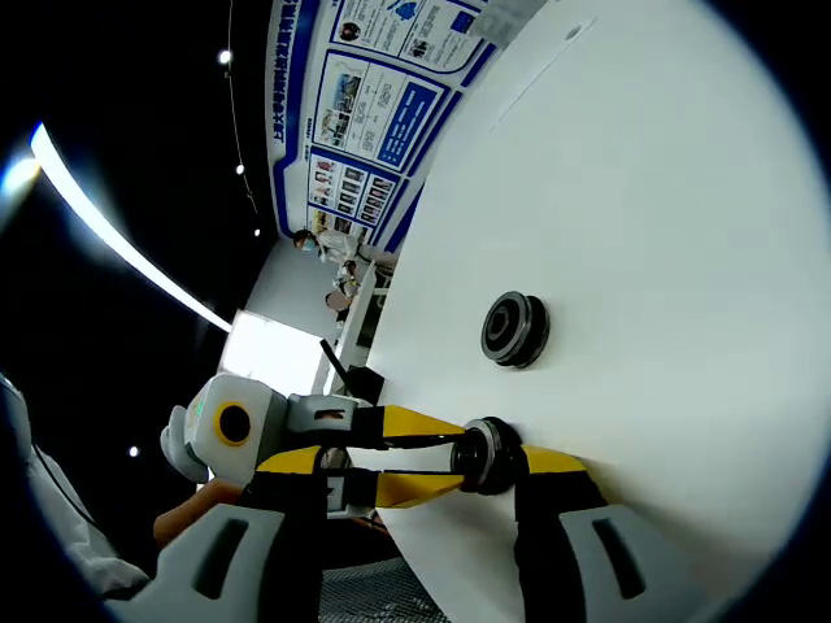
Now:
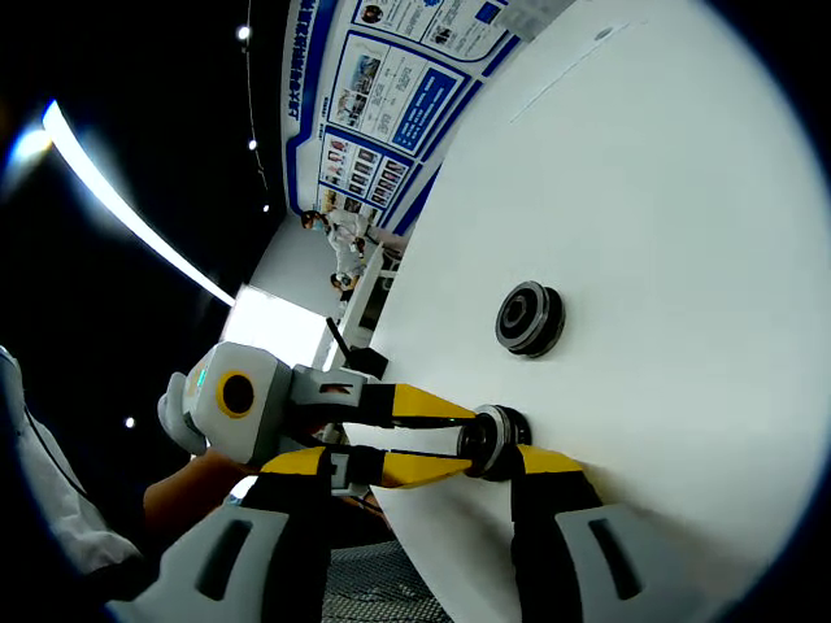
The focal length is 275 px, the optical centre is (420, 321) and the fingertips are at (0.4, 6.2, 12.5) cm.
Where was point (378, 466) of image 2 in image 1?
[373, 487]
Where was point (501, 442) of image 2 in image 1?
[492, 455]
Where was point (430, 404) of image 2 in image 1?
[419, 423]
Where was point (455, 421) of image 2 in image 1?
[445, 437]
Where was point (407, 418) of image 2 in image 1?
[397, 438]
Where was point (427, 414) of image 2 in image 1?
[417, 433]
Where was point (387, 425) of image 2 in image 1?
[380, 446]
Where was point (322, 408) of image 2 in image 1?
[318, 434]
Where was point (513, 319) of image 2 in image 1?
[497, 331]
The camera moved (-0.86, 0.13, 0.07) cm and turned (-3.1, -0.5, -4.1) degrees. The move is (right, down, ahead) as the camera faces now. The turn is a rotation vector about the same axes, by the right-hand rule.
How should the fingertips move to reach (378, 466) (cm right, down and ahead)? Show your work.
In image 1: (373, 487)
Lens distortion: too large to triangulate
Depth by eye ≈ 13.4 cm
Right of the camera ≈ -2.3 cm
Down from the camera ≈ 7.9 cm
Offset = (right, down, depth) − fingertips = (-2.3, 7.9, 13.4) − (0.4, 6.2, 12.5) = (-2.7, 1.7, 0.9) cm
Between the fingers? maybe
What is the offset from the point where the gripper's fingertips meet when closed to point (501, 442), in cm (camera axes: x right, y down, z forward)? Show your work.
In image 1: (492, 455)
Lens distortion: too large to triangulate
Depth by eye ≈ 12.0 cm
Right of the camera ≈ 3.9 cm
Down from the camera ≈ 5.8 cm
Offset = (right, down, depth) − fingertips = (3.9, 5.8, 12.0) − (0.4, 6.2, 12.5) = (3.5, -0.4, -0.5) cm
Between the fingers? maybe
